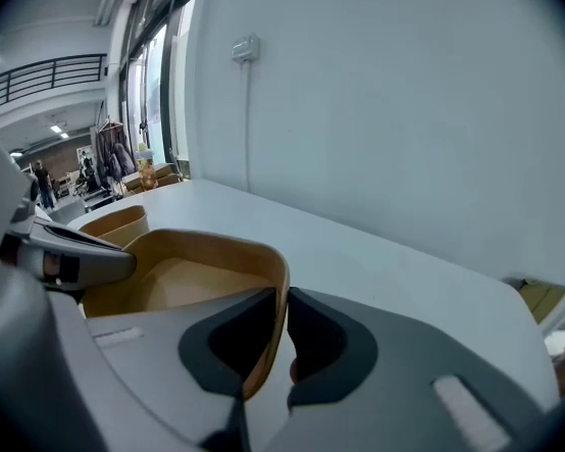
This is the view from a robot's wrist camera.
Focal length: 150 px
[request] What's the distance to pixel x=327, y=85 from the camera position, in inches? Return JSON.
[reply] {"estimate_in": 11.8}
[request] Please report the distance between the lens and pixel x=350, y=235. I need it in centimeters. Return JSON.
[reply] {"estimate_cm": 34.2}
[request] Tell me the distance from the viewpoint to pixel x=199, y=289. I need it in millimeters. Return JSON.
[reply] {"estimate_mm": 137}
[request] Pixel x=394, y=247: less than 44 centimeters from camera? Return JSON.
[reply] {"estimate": true}
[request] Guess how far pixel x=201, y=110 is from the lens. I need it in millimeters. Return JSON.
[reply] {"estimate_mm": 514}
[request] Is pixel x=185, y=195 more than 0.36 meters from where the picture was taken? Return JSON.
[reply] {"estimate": true}
